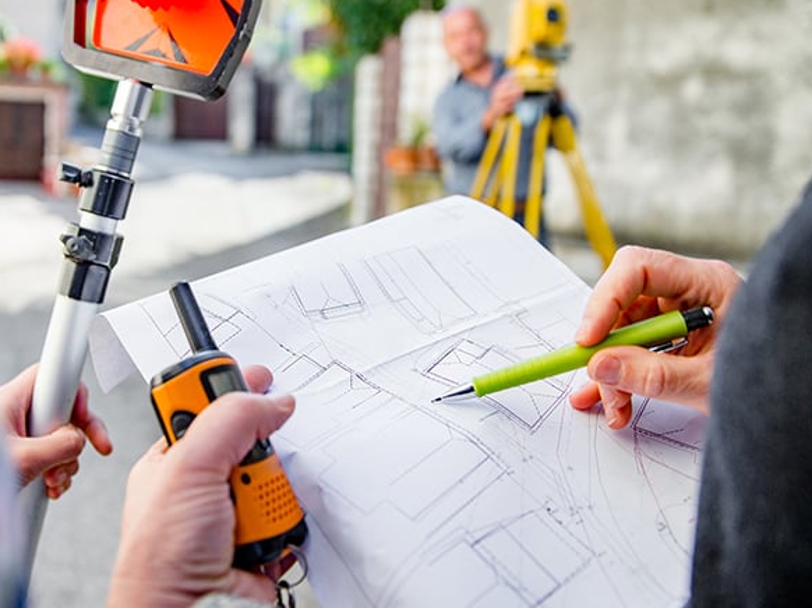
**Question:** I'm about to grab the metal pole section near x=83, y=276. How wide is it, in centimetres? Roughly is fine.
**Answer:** About 3 cm.

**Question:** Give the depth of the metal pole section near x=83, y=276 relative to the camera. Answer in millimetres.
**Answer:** About 844 mm.

